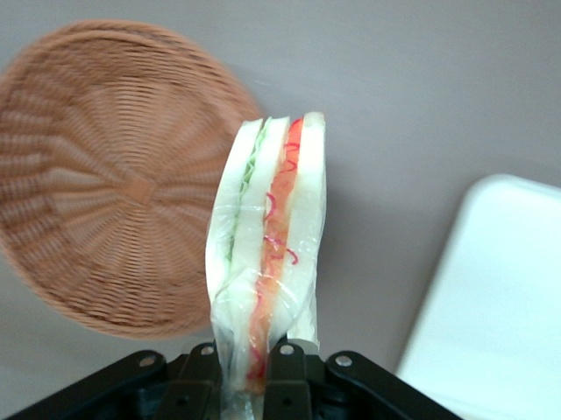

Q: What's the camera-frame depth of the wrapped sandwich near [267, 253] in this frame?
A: roughly 0.145 m
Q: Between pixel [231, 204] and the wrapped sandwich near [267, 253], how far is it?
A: roughly 0.033 m
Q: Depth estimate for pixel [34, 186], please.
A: roughly 0.356 m
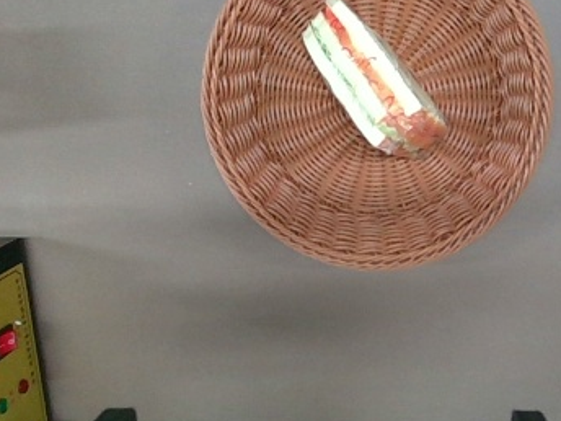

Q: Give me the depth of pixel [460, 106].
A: roughly 0.553 m
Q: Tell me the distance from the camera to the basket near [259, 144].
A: roughly 0.589 m
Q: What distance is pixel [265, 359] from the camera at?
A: roughly 0.659 m
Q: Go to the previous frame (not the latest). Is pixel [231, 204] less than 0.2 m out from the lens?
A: yes
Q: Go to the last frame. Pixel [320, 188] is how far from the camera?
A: roughly 0.593 m
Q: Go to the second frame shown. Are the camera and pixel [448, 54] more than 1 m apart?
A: no
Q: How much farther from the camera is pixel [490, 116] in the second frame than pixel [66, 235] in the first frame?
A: 0.178 m
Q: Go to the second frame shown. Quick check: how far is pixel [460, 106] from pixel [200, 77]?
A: roughly 0.240 m
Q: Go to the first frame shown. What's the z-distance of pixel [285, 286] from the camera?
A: roughly 0.138 m
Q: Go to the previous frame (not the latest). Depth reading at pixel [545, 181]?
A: roughly 0.323 m
